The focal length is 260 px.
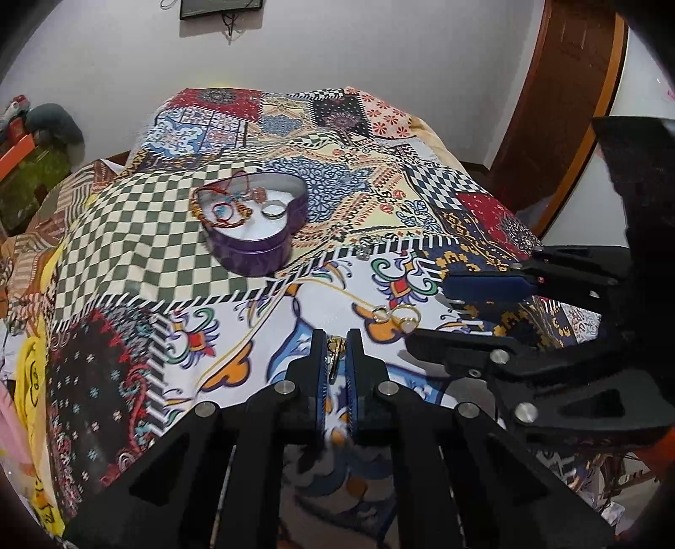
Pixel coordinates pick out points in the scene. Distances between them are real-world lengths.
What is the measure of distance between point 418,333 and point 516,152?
7.024 ft

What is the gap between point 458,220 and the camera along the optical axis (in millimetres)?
280

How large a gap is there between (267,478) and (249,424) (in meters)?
0.019

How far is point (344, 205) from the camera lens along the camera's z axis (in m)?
0.226

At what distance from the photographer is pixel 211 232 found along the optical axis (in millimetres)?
170

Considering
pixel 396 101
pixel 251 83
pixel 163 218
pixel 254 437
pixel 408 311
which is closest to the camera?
pixel 254 437

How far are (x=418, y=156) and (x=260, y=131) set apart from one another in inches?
14.38

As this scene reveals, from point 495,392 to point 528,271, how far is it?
8.0cm

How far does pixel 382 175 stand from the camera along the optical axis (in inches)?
10.23

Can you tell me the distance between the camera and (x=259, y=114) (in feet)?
1.777

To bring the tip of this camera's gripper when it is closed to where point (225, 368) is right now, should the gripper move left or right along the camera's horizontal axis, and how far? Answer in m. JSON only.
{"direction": "left", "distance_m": 0.062}

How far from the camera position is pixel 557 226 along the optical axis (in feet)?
2.881

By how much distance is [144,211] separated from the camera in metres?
0.198

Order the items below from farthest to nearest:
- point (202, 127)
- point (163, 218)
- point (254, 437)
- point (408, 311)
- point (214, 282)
point (202, 127), point (163, 218), point (214, 282), point (408, 311), point (254, 437)

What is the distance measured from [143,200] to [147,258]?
0.080 metres

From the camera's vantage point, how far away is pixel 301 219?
22.3 centimetres

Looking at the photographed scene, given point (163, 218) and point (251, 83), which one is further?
point (251, 83)

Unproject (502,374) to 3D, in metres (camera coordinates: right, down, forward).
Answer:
(0.061, 0.038, 0.077)

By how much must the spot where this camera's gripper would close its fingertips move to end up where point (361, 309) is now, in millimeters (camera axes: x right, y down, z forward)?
(14, -13, 19)

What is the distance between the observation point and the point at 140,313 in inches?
5.50

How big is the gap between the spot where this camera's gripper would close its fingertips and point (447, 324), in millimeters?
69

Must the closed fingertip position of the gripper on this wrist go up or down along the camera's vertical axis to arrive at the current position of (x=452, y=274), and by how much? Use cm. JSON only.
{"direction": "up", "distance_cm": 3.3}

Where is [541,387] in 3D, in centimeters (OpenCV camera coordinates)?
(7.3, 4.2, 6.5)

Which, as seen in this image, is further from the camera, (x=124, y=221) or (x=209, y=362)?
(x=124, y=221)

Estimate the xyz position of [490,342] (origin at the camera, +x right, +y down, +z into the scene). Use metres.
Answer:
(0.064, 0.030, 0.093)

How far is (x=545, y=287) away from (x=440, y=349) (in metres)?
0.075

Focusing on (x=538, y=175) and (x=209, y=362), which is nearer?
(x=209, y=362)
